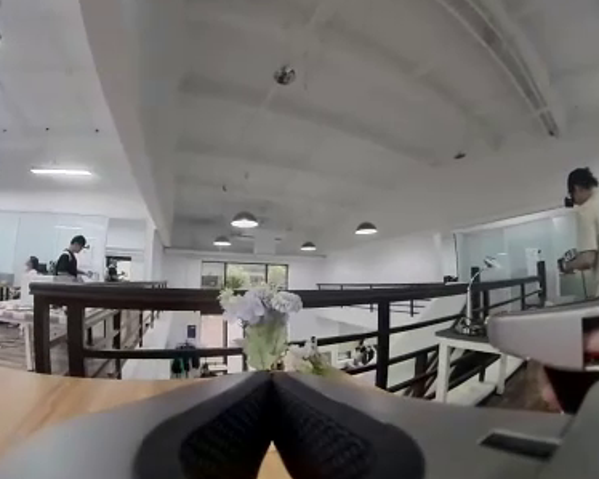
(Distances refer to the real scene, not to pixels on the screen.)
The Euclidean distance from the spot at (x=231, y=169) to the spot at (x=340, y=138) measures 2.22 m.
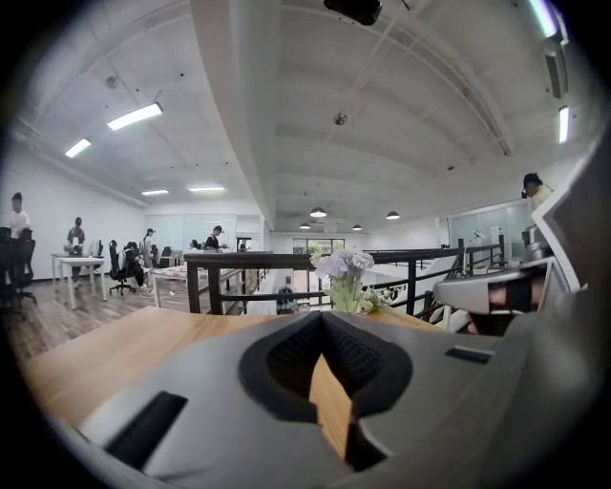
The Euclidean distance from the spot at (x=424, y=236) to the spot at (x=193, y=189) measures 8.57 m.
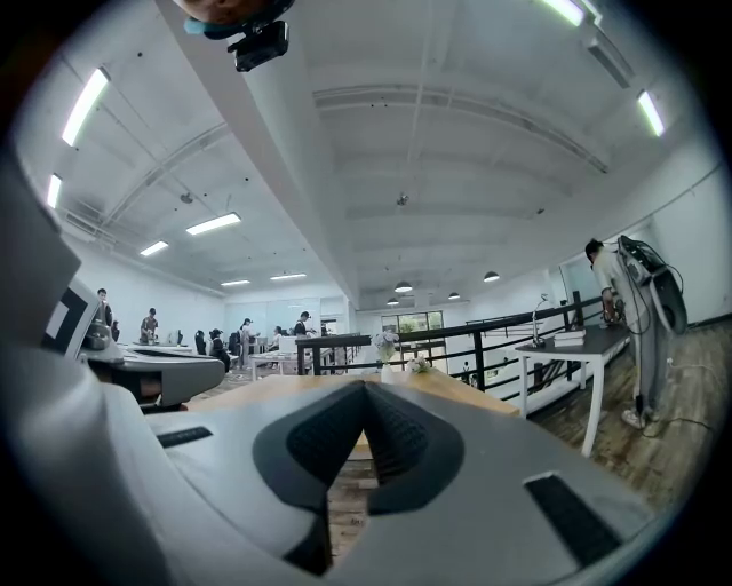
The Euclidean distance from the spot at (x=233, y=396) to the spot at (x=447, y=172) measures 3.81 m.
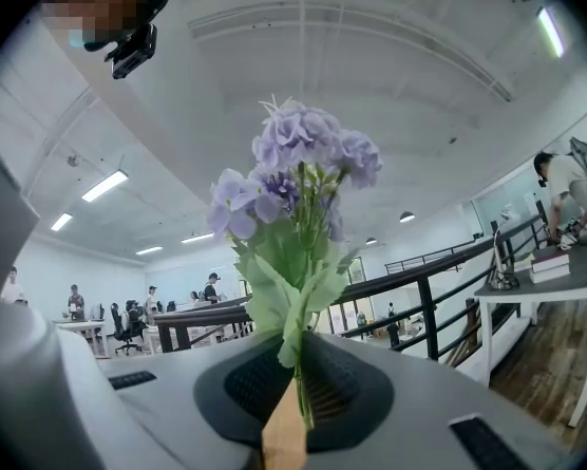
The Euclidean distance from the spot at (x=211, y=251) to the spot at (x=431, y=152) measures 7.56 m.
